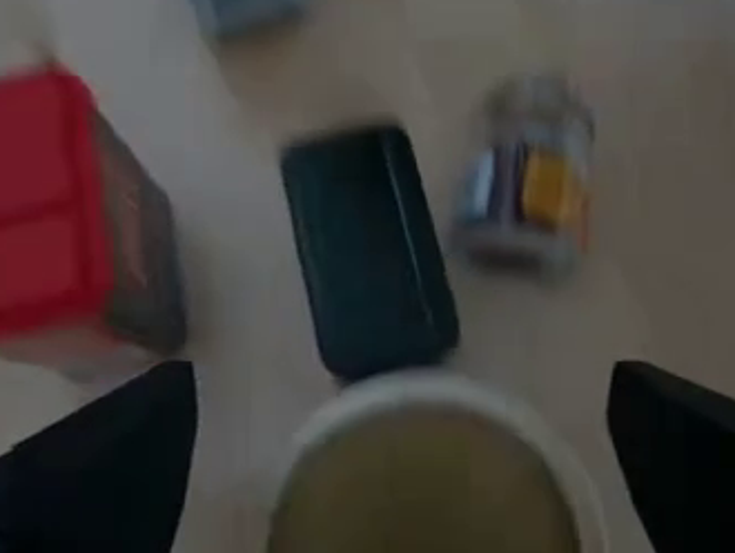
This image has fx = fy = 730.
> Give the straight-line distance between the tan-lidded jar located at (437, 531) and the tool tip. I need it in cm. Don't use digits.
three centimetres
